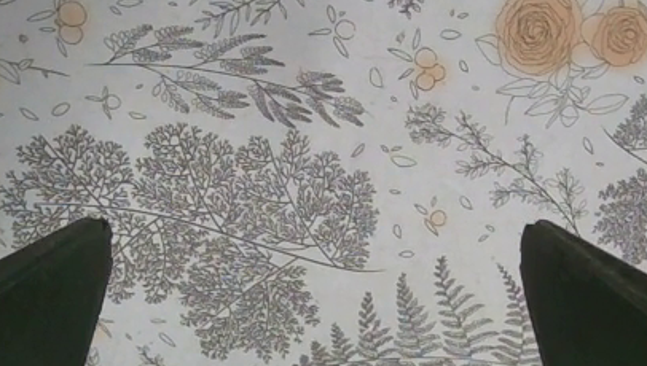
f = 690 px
### Pixel x=125, y=66 or pixel x=459, y=341, which one's closer?
pixel x=125, y=66

### From the camera, how far is pixel x=314, y=358? In inches, please. Leave out the unit.
12.5

### How far away does pixel x=400, y=134 sit from the point where this was shot? In inches, please. Leave out the unit.
11.6

### What's the range from the camera to pixel x=646, y=228? In inches, please. Leave out the unit.
13.0

### How far is pixel x=196, y=78 from me, looking through this camera? In inches, please. Leave out the unit.
10.7

### From this vantage point, how far off is pixel x=454, y=89? In inches, please. Leave out the unit.
11.5

